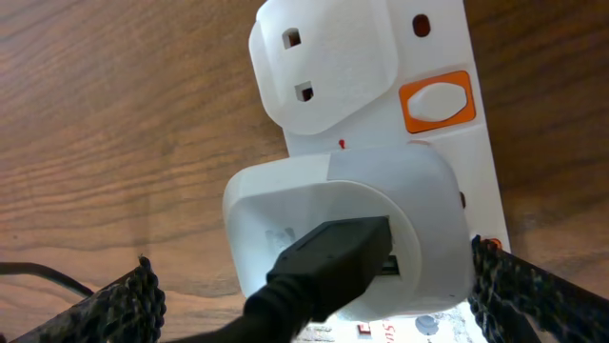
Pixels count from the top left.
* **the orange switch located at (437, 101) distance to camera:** 9 cm
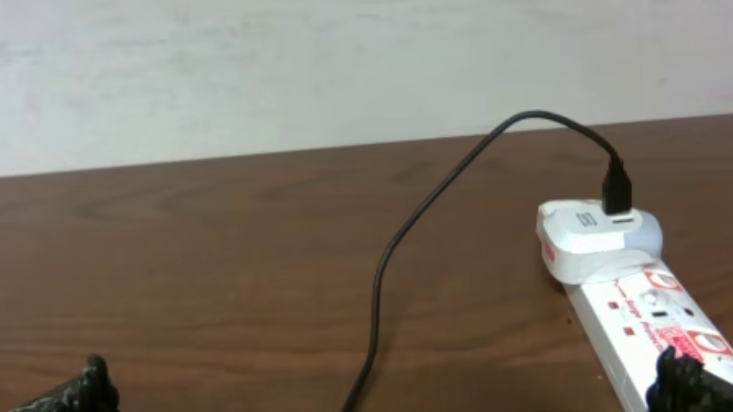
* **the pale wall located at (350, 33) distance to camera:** 57 cm
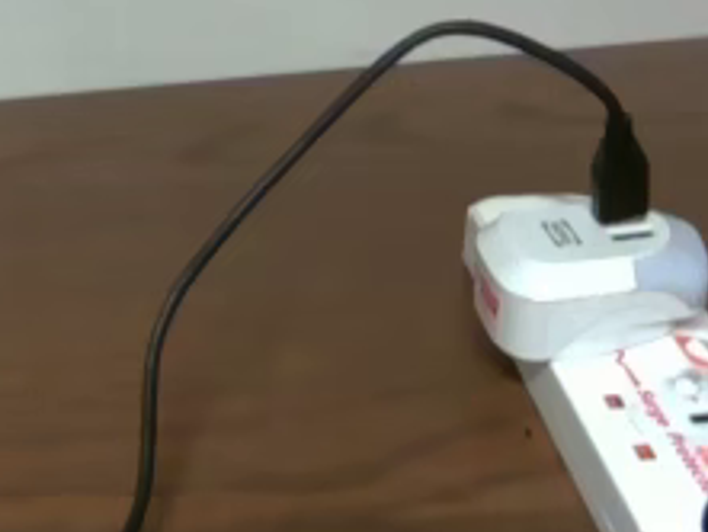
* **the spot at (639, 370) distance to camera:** 35 cm
